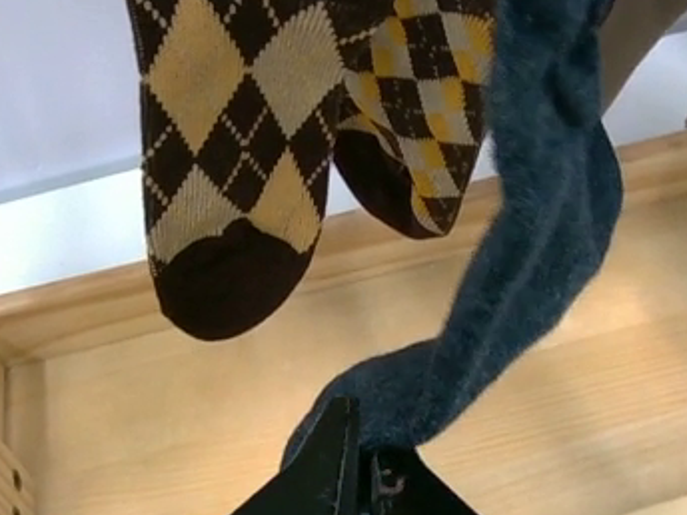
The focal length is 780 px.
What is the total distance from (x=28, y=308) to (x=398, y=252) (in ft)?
0.711

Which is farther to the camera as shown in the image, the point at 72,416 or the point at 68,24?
the point at 68,24

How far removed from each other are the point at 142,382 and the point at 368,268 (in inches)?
5.95

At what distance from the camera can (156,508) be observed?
15.55 inches

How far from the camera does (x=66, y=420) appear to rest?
435 millimetres

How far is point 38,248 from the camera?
53.9cm

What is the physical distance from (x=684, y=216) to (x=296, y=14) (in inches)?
13.66

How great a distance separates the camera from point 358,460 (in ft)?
0.369

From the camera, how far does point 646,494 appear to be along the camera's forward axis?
38.0 centimetres

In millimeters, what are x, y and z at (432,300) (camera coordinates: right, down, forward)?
(54, 27, 474)

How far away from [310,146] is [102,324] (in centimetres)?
22.2

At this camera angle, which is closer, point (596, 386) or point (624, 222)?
point (596, 386)

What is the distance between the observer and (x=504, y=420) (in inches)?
16.31

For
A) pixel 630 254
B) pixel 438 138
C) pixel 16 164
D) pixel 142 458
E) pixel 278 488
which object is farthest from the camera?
pixel 16 164

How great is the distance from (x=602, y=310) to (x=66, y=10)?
393 millimetres

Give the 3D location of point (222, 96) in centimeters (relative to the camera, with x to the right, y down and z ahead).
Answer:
(-4.1, -5.4, 26.8)

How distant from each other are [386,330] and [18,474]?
21.4 centimetres

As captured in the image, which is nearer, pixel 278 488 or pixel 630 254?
pixel 278 488

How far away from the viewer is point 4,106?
0.562m

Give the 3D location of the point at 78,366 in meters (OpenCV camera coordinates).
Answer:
(-0.157, 0.065, 0.460)

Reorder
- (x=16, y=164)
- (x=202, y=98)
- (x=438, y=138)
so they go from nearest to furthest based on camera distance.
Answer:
(x=202, y=98)
(x=438, y=138)
(x=16, y=164)

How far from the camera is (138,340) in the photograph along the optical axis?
0.470 m

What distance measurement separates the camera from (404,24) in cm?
29.6
